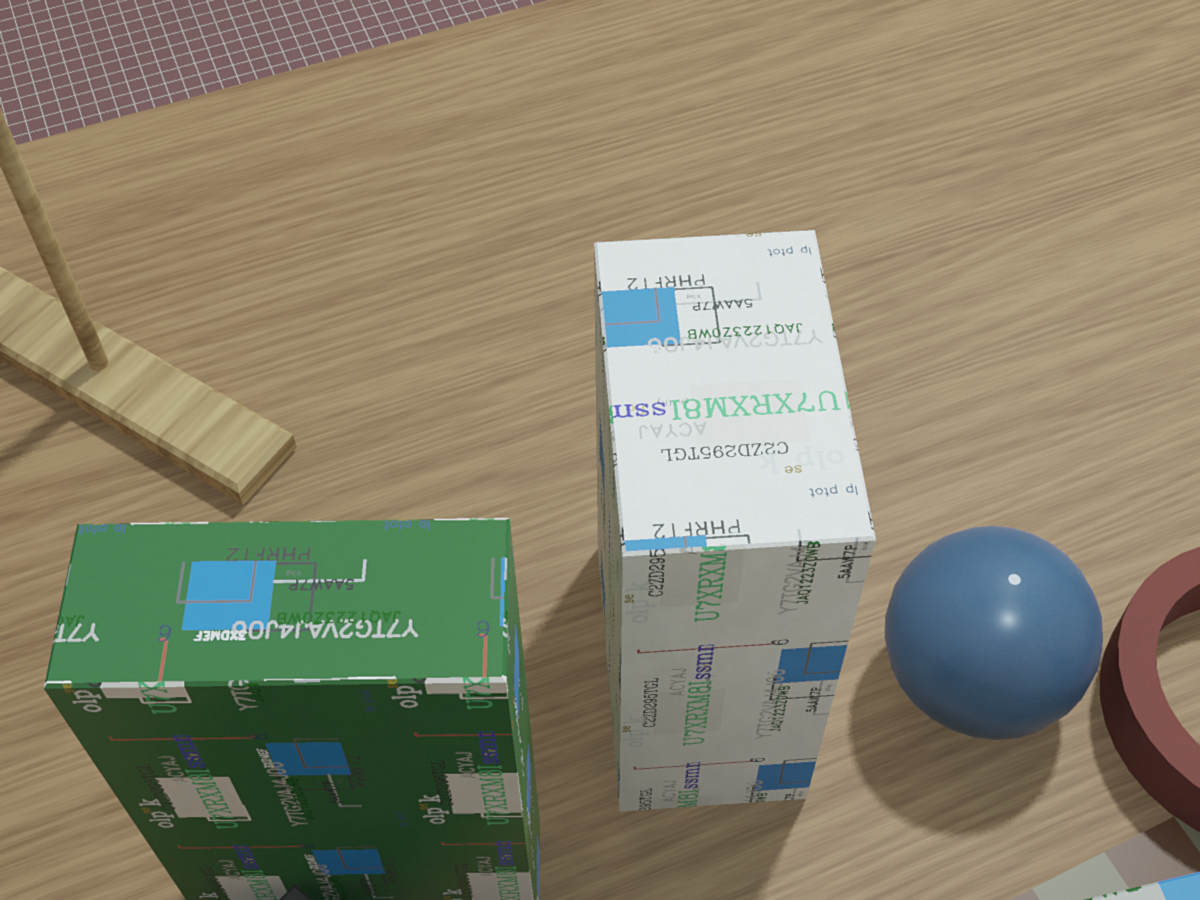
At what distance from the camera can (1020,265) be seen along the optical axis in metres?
0.627

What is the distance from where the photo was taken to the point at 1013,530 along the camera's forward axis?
0.491 metres

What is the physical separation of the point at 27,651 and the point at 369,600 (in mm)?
248

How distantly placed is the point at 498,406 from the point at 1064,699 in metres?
0.230

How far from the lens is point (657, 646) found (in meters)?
0.407

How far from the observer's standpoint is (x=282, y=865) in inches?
16.21

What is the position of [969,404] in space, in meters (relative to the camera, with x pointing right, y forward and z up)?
(0.138, 0.589, 0.017)

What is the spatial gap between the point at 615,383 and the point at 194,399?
23.7 cm

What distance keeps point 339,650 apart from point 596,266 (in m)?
0.138

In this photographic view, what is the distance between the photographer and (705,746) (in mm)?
462

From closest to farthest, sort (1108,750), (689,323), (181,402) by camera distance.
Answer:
(689,323), (1108,750), (181,402)

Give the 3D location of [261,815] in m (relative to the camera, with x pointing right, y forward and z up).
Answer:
(-0.082, 0.383, -0.089)

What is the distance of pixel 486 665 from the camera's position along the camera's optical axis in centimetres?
32.6

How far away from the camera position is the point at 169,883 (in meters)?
0.488

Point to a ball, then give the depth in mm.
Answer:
(993, 632), 465 mm

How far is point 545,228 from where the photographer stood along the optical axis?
639 millimetres

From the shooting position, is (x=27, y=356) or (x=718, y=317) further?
(x=27, y=356)

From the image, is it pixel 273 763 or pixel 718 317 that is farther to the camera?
pixel 718 317
